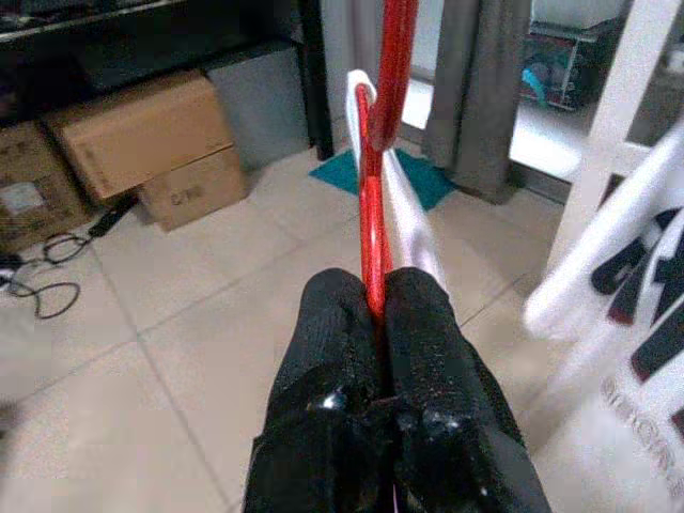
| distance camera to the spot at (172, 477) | 0.835 metres. |
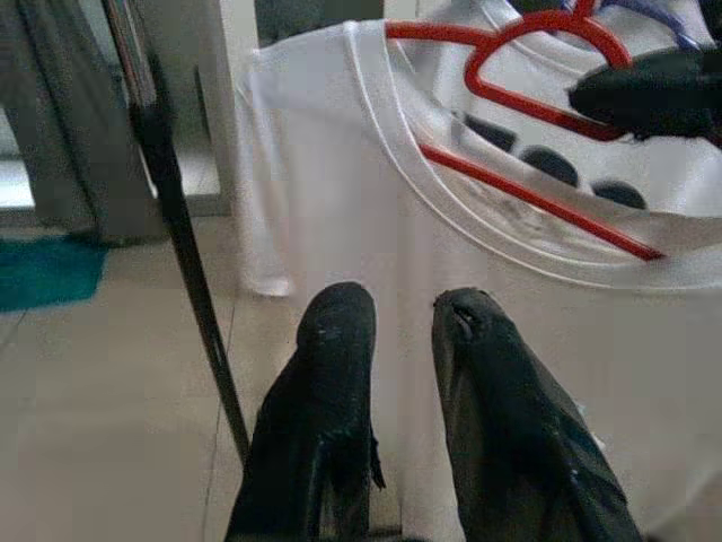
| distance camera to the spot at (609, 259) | 0.256 metres. |
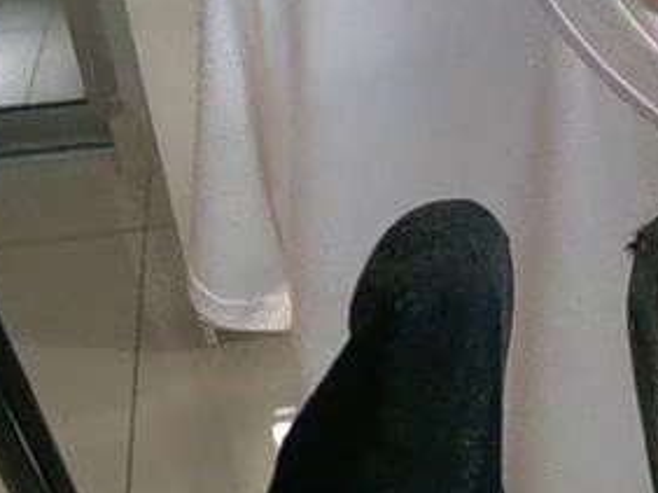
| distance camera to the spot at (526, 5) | 0.255 metres. |
